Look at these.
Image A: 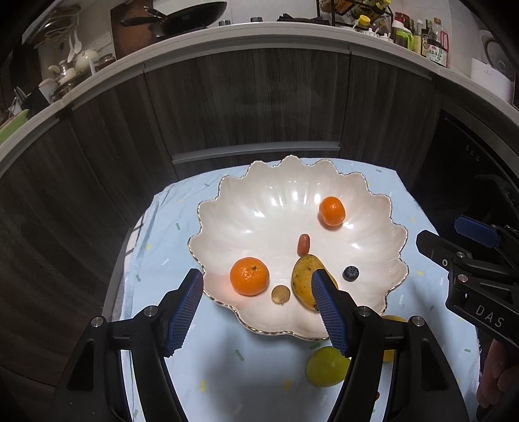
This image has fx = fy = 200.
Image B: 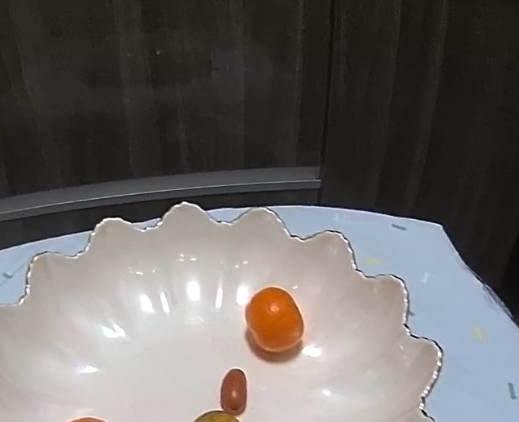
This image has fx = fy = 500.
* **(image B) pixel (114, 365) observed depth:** 328 mm
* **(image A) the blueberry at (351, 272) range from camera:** 238 mm
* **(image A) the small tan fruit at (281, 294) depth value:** 223 mm
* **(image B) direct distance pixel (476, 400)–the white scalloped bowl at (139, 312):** 263 mm
